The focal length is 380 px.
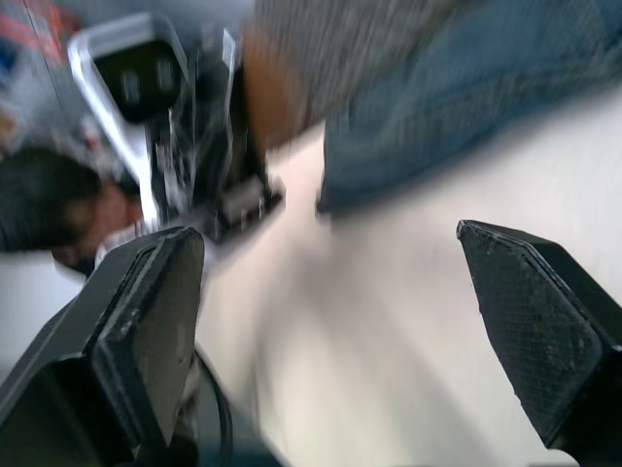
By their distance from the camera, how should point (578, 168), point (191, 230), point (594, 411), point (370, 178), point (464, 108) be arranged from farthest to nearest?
1. point (370, 178)
2. point (464, 108)
3. point (578, 168)
4. point (191, 230)
5. point (594, 411)

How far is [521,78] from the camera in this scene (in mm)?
173

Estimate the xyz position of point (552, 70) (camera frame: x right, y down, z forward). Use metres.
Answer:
(0.107, -0.068, 0.162)

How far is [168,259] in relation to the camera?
0.070m

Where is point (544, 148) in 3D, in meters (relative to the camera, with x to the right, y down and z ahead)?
(0.102, -0.033, 0.160)

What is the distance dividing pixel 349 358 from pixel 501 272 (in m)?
0.168

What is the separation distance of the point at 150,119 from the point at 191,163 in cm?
3.5

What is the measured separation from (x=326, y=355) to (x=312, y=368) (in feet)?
0.060

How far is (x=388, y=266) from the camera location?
231mm

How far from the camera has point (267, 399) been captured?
31.0 cm

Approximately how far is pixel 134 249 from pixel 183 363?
2.6cm

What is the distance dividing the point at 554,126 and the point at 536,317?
0.125 meters

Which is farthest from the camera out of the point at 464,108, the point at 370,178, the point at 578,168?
the point at 370,178

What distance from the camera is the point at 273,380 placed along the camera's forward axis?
312 millimetres

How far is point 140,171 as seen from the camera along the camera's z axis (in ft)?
0.548

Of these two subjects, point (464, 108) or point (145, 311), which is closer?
point (145, 311)

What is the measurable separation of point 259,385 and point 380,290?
167mm

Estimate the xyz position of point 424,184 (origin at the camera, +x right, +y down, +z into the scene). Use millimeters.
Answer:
(70, -25, 226)

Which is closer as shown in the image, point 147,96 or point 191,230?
point 191,230

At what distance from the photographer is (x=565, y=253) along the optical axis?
0.072m

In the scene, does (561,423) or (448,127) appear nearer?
(561,423)

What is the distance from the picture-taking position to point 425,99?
0.753 feet

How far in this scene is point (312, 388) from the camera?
0.845ft
